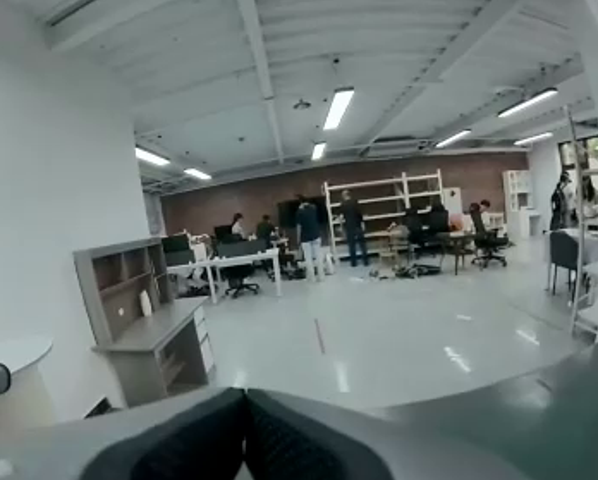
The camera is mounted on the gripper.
The distance between the lens and pixel (200, 363) is 1.92 meters.
In camera coordinates, pixel (59, 348) has a depth of 0.97 meters.
Looking through the camera, pixel (43, 178) is about 1.04 meters away.
Between pixel (237, 73) and pixel (347, 305), the distance is 3.19 meters.
The real-world distance between pixel (200, 363) and pixel (59, 348) is approximately 1.16 meters.
Pixel (397, 74) lies at roughly 3.05 meters from the camera.
Pixel (160, 269) lies at roughly 2.04 meters from the camera.
The distance between the lens and pixel (237, 73) is 2.45 meters.
